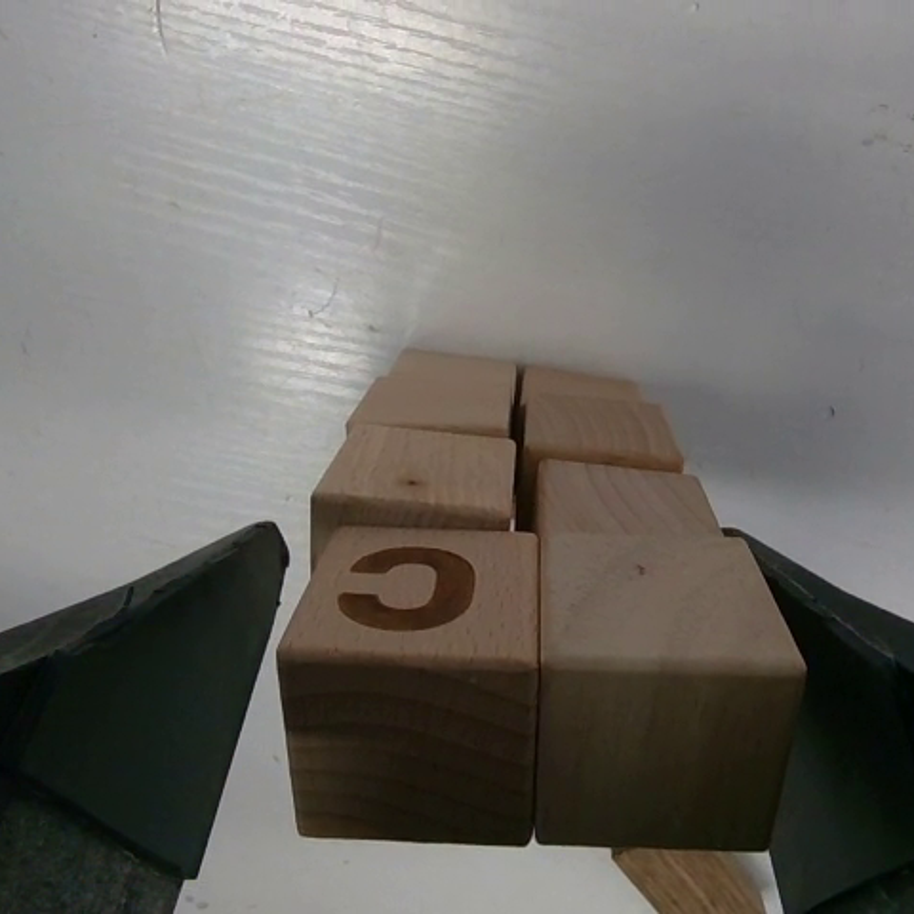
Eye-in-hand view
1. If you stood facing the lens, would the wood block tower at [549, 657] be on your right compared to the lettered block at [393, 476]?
No
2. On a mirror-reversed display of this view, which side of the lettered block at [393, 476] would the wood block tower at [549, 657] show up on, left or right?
Left
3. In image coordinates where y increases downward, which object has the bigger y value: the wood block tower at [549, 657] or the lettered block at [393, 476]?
The wood block tower
